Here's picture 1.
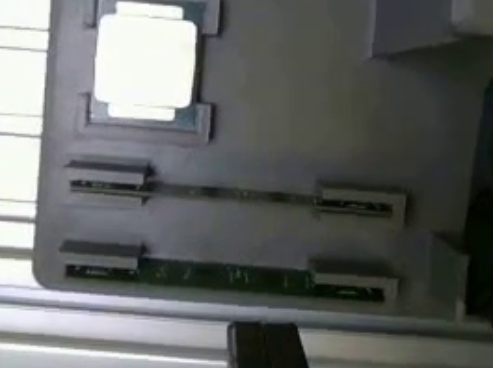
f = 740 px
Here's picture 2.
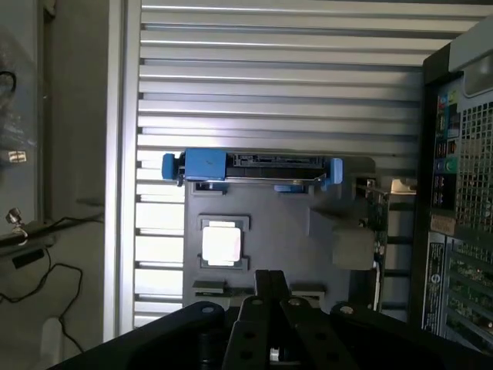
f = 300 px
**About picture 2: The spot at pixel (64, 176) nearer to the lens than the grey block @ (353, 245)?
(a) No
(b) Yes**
a

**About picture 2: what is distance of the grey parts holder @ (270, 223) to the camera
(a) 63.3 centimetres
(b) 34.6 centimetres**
b

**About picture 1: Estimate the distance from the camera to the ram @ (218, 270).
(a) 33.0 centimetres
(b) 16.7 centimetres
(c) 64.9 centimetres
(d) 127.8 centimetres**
a

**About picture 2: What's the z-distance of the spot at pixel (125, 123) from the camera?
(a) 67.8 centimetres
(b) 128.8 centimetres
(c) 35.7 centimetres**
c

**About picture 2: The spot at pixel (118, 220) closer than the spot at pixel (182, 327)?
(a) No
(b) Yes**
a

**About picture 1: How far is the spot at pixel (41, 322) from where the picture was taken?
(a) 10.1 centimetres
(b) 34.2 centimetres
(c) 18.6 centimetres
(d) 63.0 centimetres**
b

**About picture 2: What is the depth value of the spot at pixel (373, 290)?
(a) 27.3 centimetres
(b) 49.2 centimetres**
a

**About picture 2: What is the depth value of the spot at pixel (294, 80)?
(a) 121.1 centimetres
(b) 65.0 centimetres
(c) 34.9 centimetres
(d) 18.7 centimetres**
c

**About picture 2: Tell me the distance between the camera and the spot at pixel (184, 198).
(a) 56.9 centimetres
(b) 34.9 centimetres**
b

